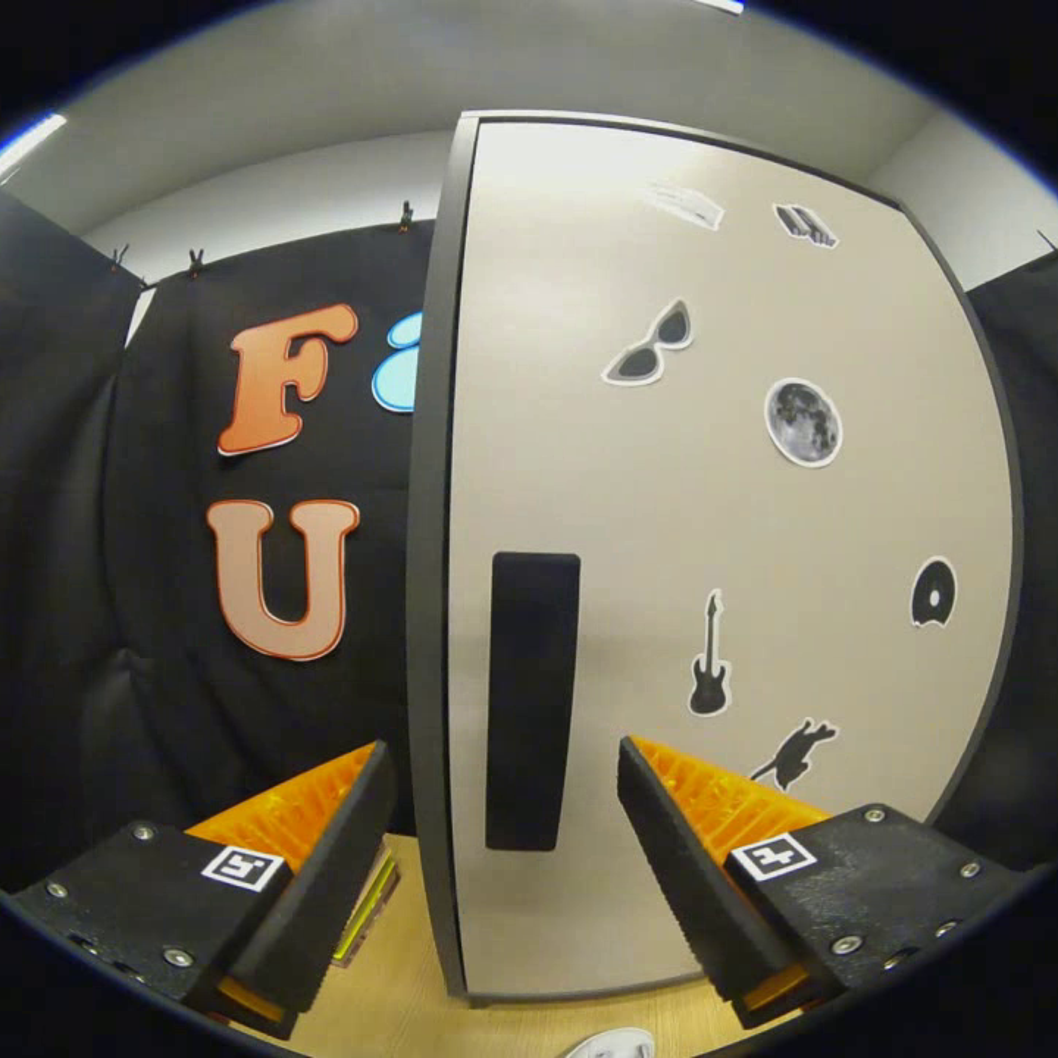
**Question:** If the tall black handle located at (532, 703) is to end up where the guitar located at (707, 667) is now, must it go left or right in the camera view?
**Answer:** right

**Question:** Is this statement true or false: the tall black handle located at (532, 703) is not to the left of the moon located at (801, 422)?
**Answer:** false

**Question:** Sliding a ruler held flat across the picture from its bottom edge upward, which of the guitar located at (707, 667) or the moon located at (801, 422) does the ruler reach first?
**Answer:** the guitar

